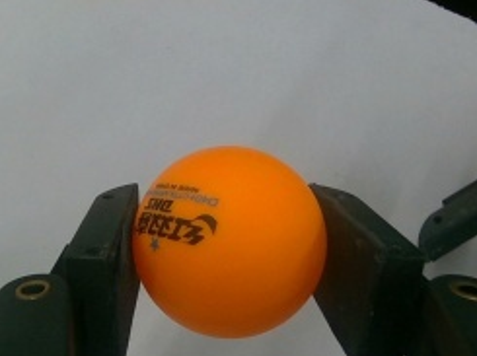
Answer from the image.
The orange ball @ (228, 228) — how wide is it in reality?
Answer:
34 mm
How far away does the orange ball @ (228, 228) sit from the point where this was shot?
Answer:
69 mm
